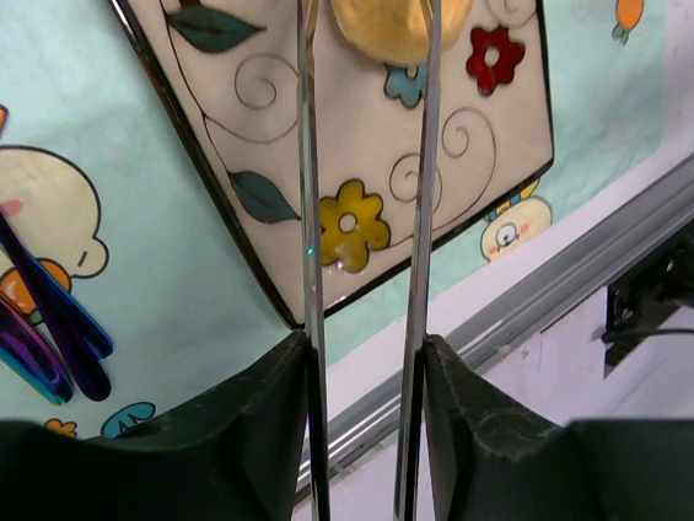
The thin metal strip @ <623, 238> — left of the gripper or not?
nope
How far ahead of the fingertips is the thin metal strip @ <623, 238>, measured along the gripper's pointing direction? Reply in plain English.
For the fingertips to be even with the thin metal strip @ <623, 238>, the arm must advance 9.4 in.
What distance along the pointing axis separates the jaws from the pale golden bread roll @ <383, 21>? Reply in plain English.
The fingertips would draw level with the pale golden bread roll @ <383, 21> after a forward move of 5.5 in.
